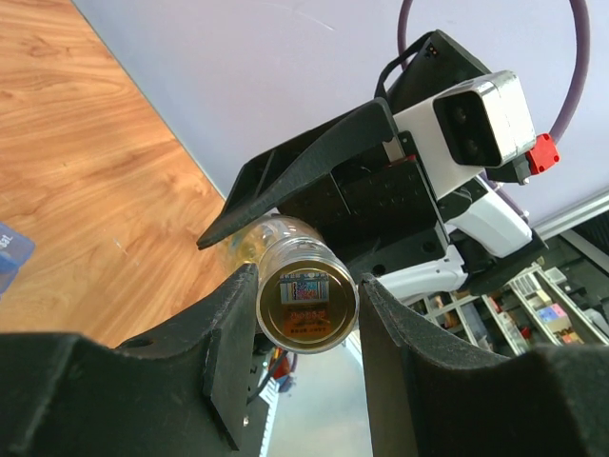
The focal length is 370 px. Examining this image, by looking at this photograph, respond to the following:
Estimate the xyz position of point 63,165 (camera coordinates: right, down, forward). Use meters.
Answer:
(-0.276, -0.075, 0.411)

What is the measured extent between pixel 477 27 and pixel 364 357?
68.2 centimetres

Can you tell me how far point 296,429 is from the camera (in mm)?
534

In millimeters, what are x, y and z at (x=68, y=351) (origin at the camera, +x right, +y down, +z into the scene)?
(-25, 12, 38)

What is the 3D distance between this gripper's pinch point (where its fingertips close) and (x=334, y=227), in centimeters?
10.3

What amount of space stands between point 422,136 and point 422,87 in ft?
0.198

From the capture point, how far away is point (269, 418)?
494mm

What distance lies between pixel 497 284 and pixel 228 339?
20.13 inches

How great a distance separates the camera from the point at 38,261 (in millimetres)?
331

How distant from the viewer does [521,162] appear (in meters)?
0.190

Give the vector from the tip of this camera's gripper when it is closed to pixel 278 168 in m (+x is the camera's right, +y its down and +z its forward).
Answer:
(-0.019, -0.057, 0.079)

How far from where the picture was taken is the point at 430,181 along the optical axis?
0.227 metres

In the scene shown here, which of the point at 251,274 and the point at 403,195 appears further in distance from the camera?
the point at 403,195

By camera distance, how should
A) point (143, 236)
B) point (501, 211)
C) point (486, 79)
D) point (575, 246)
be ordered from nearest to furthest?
point (486, 79), point (501, 211), point (143, 236), point (575, 246)

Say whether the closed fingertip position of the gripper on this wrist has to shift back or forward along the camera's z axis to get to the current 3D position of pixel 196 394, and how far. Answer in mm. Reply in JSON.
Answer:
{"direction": "back", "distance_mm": 79}

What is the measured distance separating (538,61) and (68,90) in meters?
0.736

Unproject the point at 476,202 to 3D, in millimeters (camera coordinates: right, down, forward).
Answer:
(172, -31, 383)

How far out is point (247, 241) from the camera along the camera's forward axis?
0.187 m

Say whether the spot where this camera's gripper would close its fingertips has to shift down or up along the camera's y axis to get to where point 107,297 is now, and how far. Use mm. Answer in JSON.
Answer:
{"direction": "down", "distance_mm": 48}

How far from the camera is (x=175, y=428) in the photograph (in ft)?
0.214

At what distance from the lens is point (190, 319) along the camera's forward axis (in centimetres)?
9.0

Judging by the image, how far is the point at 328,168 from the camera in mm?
201

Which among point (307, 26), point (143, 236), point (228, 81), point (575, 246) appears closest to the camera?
point (143, 236)

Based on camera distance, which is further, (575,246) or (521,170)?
(575,246)

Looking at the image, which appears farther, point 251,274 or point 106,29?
point 106,29

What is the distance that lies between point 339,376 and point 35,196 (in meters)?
0.605

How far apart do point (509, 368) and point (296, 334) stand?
4.13 inches
